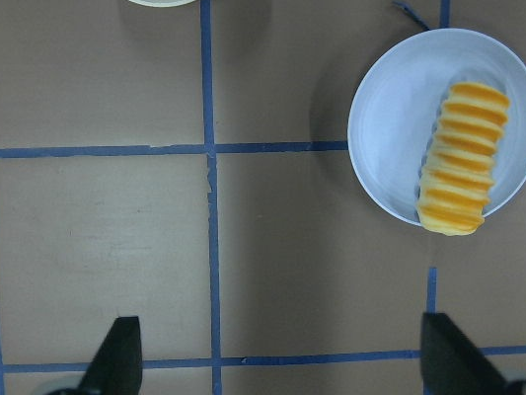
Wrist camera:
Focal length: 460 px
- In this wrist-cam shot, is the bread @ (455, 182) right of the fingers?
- yes
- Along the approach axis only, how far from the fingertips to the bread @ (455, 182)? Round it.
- I'd say 11 in.
